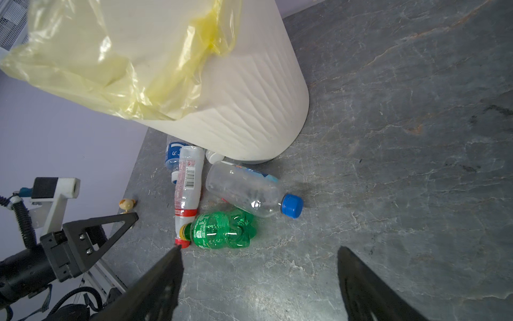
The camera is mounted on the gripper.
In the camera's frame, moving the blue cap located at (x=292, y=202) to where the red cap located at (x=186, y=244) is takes 0.205m to the left, 0.116m down and 0.127m forward.
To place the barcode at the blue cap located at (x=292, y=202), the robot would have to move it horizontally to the right in the image.
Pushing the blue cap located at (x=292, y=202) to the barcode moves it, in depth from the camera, farther
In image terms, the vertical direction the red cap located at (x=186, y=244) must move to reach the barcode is up.
